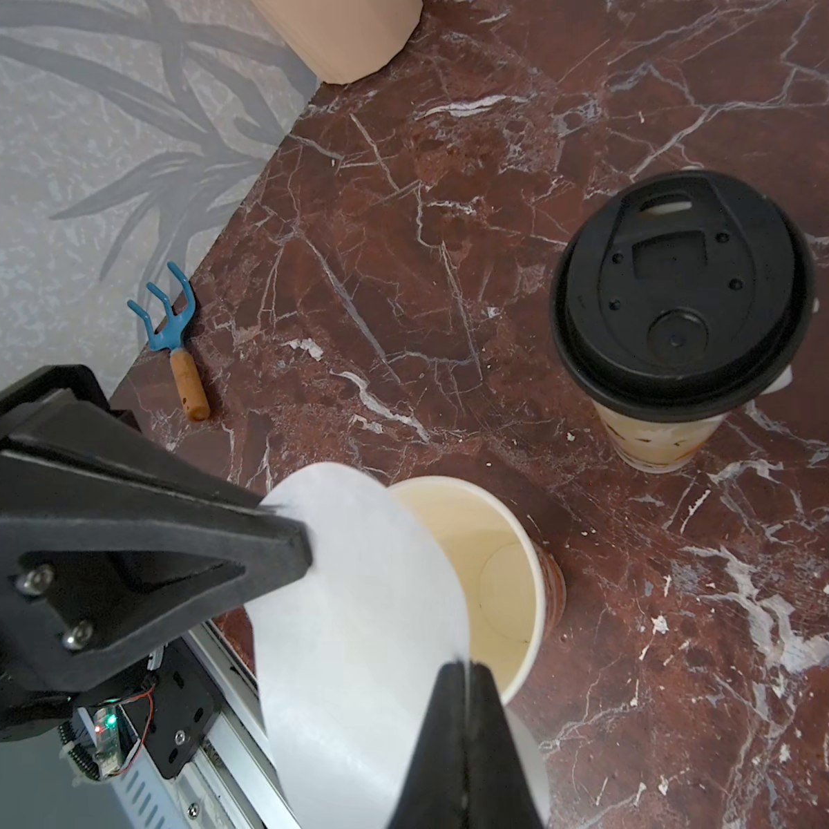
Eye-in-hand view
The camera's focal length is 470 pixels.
Relative to my fingertips, how far to the side is the black lid?
Probably 7.8 centimeters to the right.

Align with the paper at (358, 631): left or right?
I'd say left.

How far is the paper at (358, 631) beyond where the jaws currently end, along the gripper axis?
2.5 centimeters along the approach axis.

Say the depth of the black lid.
About 16.5 centimeters.

wrist camera vertical offset from the tool axis to the black lid
Looks like 5.9 centimeters up.

